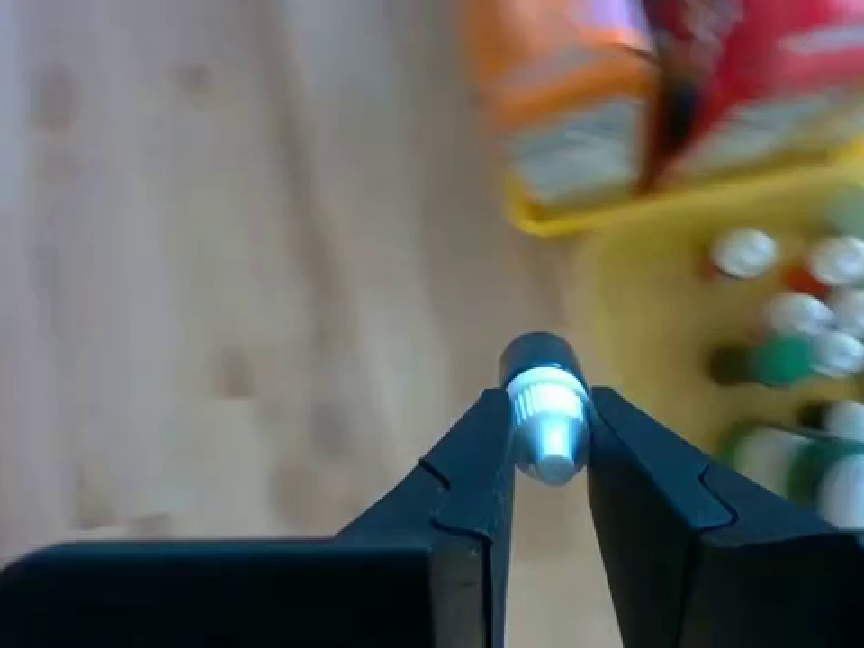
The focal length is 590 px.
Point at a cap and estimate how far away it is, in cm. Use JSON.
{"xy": [746, 251], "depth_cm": 22.4}
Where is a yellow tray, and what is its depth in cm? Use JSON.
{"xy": [661, 314], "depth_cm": 26.4}
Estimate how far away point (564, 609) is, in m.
0.25
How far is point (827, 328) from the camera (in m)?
0.23
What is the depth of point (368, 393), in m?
0.26
